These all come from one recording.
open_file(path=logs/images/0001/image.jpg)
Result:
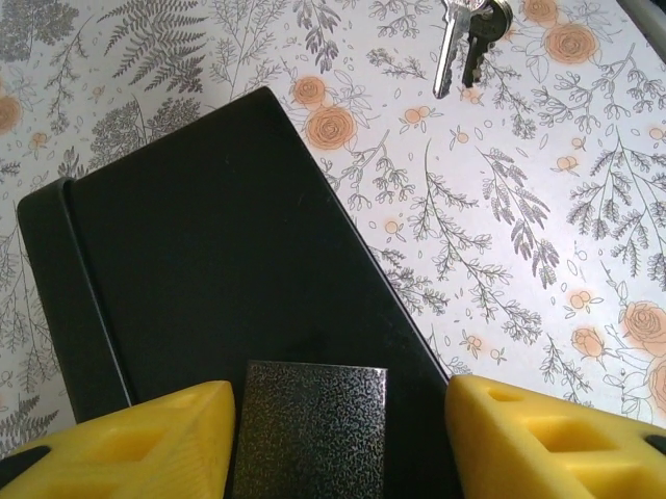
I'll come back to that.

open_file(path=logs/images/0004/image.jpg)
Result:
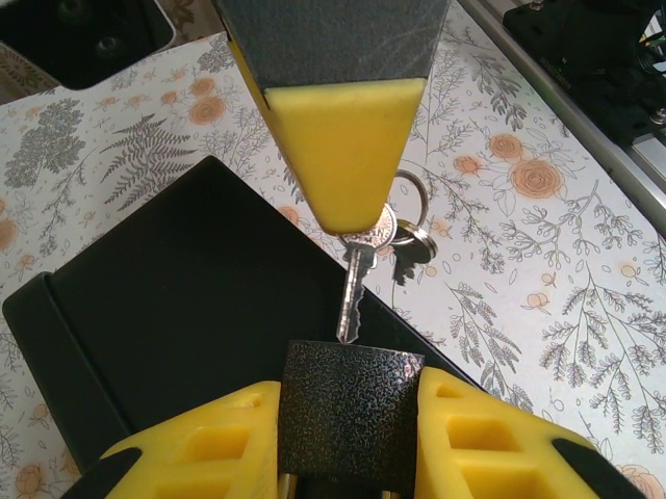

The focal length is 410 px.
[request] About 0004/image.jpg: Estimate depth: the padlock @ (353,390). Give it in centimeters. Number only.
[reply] 8.7
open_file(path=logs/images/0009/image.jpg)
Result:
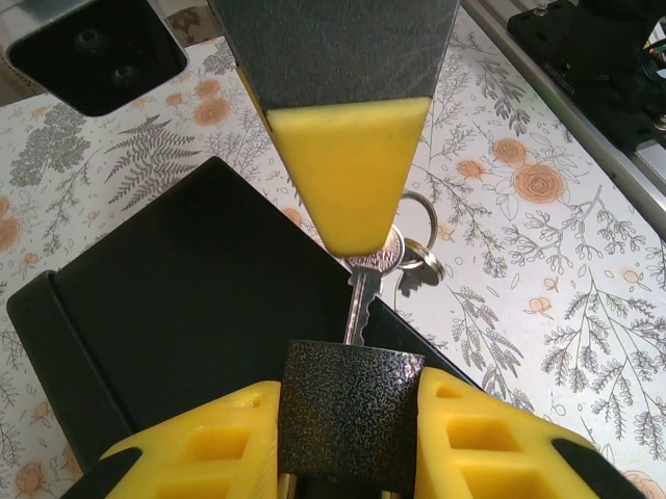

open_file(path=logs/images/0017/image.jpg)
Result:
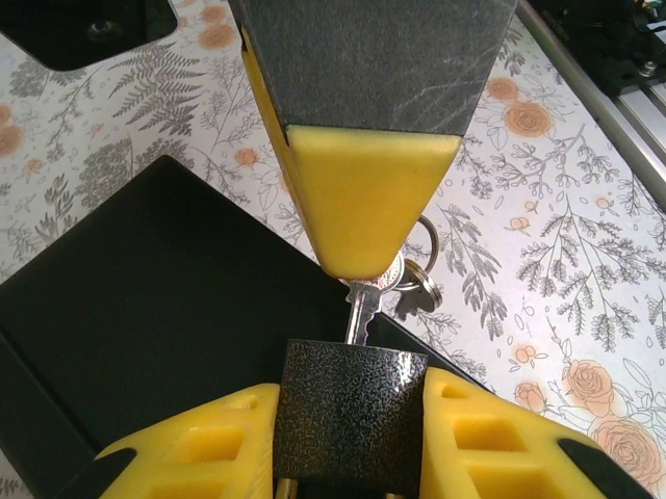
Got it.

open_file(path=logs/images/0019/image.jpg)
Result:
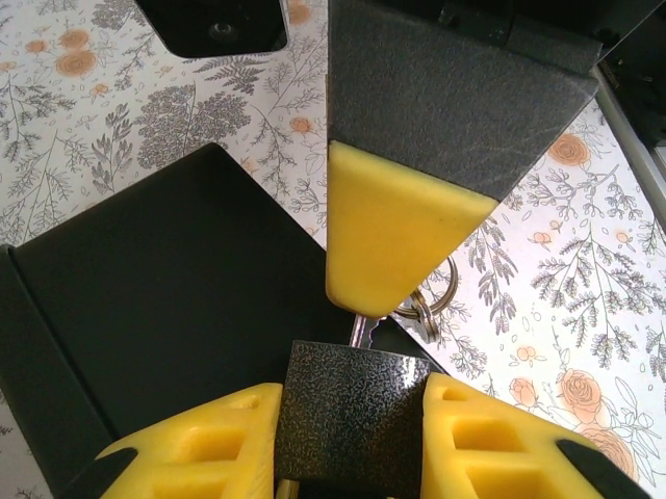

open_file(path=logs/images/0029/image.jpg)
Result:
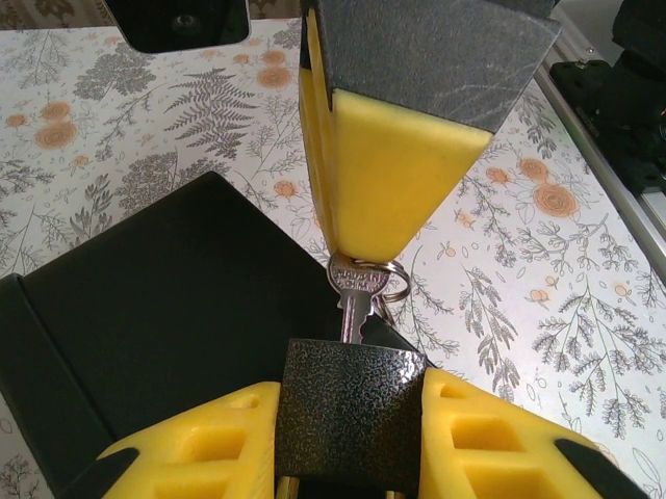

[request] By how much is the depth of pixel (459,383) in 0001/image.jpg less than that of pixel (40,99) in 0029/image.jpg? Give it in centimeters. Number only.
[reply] 35.6
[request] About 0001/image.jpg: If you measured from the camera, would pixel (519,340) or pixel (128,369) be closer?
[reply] pixel (128,369)
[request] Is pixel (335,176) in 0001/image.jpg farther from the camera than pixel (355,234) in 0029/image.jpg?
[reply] yes
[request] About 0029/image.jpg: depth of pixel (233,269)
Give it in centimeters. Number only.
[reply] 12.4
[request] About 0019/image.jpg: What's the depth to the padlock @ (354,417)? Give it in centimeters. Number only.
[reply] 8.3
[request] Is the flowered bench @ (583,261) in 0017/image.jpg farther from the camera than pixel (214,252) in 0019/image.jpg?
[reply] yes
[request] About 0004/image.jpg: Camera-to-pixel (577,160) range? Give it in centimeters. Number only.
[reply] 33.2
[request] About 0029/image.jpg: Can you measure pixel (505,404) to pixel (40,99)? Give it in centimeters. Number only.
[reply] 55.4
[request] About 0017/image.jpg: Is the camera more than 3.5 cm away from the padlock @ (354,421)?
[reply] yes
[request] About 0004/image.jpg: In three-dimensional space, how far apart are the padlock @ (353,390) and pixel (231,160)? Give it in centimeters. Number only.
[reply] 34.2
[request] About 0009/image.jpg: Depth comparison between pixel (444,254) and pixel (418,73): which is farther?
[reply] pixel (444,254)
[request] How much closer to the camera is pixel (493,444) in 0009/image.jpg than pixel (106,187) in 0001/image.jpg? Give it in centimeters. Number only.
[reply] 5.3
